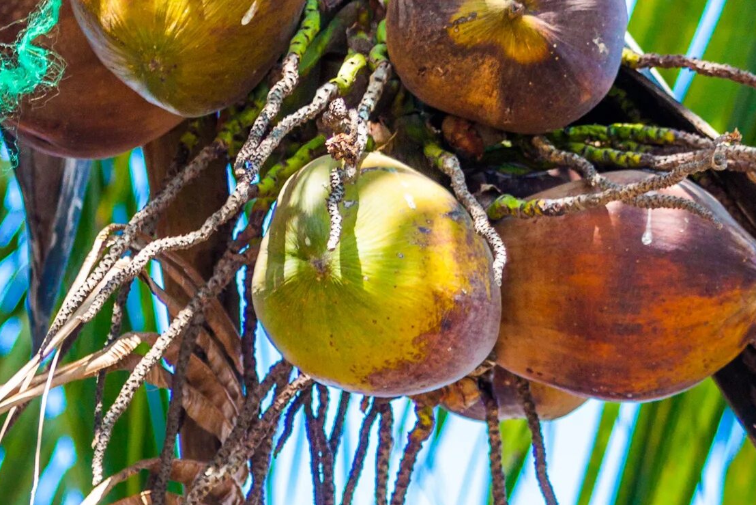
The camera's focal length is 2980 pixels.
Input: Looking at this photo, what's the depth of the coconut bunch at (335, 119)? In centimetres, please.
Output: Close to 231.2 cm.
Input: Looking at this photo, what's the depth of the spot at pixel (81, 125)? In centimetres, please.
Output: Close to 250.6 cm.
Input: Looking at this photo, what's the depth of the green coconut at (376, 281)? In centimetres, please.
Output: Close to 222.5 cm.
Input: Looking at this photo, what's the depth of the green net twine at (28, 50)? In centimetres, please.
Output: Close to 244.7 cm.
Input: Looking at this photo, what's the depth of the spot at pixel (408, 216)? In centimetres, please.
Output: Close to 225.0 cm.
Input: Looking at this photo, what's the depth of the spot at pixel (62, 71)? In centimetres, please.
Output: Close to 247.9 cm.
